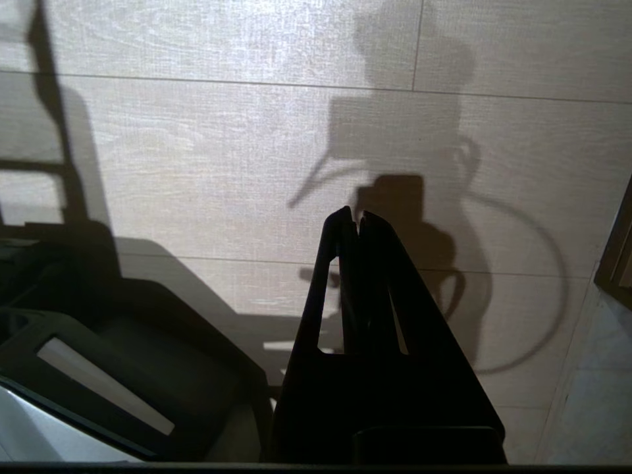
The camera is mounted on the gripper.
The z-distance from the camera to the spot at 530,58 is 40.8 cm.
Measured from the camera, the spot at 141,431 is 31.3 cm away.
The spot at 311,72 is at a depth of 42.1 cm.
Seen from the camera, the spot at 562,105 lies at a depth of 42.2 cm.
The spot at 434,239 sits 47.8 cm from the camera.
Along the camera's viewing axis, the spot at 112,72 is 42.7 cm out.
